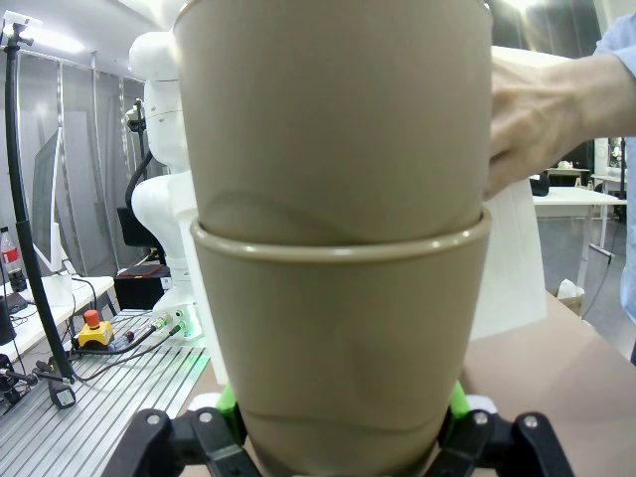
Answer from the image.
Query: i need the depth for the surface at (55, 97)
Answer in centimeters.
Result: That's 270.4 centimeters.
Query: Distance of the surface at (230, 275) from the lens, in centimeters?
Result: It's roughly 7.0 centimeters from the lens.
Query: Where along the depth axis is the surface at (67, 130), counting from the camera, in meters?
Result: It's about 2.977 meters away.
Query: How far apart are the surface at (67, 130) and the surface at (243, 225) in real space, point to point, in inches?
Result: Just about 162.9 inches.
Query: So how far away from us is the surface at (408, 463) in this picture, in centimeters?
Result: Its depth is about 9.2 centimeters.
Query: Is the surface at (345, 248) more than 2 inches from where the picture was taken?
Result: yes
